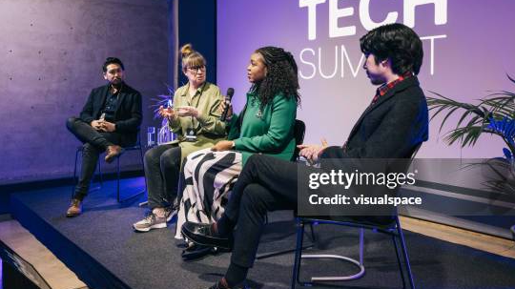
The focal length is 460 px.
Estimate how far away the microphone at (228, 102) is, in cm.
296.3
